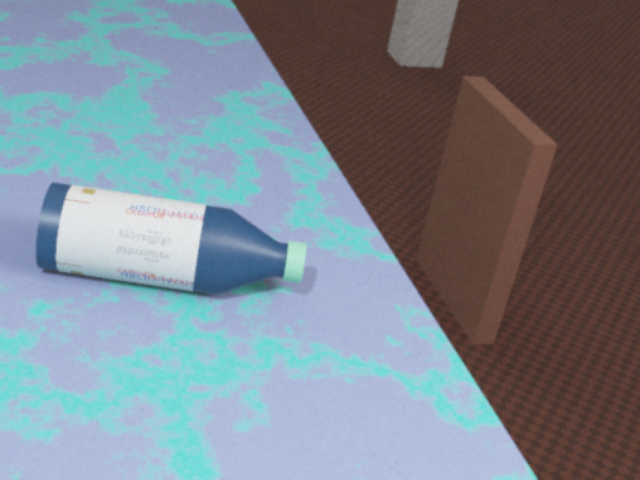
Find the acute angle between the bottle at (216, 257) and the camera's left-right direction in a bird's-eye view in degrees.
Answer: 0
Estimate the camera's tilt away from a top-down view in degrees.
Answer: 60
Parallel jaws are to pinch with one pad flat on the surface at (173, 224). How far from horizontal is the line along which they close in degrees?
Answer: 57
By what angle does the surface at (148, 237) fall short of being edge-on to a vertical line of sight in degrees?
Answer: 36
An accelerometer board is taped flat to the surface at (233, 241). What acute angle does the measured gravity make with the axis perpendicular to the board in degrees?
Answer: 47
